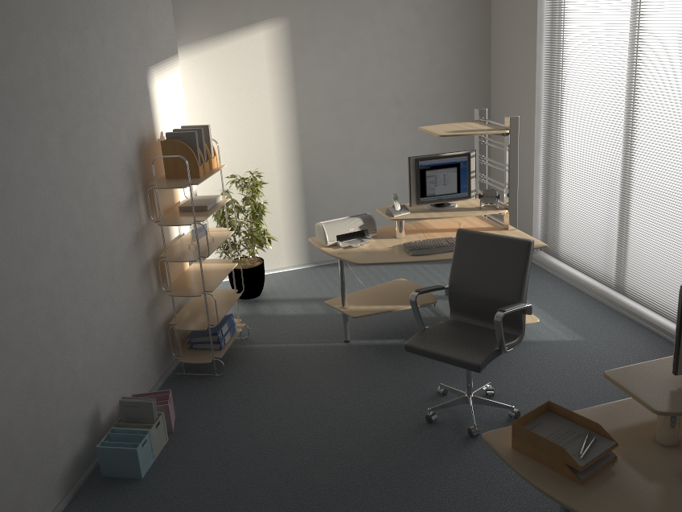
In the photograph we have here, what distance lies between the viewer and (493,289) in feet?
13.9

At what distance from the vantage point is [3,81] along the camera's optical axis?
329 cm

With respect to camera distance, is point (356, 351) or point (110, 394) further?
point (356, 351)

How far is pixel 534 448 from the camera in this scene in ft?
8.86

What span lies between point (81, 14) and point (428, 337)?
268cm

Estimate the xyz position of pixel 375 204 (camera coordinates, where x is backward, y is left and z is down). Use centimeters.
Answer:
(-697, -34, -50)

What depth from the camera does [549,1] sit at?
599cm

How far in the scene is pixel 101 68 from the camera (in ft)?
13.7

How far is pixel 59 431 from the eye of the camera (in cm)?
375

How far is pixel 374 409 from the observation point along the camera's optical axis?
14.7 ft

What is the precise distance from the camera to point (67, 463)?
383cm

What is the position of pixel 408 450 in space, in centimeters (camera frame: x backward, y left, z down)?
(-405, -38, 109)

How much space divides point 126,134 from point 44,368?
1595 mm

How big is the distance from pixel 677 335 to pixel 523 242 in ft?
4.60

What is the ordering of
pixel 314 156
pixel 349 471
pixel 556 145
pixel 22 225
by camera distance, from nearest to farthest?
pixel 22 225 → pixel 349 471 → pixel 556 145 → pixel 314 156

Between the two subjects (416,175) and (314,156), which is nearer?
(416,175)

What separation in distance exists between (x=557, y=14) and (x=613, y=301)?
236cm

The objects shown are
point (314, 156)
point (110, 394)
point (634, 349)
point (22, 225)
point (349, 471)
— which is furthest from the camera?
point (314, 156)

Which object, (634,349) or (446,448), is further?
(634,349)

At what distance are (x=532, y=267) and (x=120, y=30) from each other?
4.08 m

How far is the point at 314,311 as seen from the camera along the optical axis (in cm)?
592

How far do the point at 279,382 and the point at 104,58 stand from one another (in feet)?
7.74

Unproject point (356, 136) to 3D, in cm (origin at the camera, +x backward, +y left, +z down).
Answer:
(-670, -15, -112)
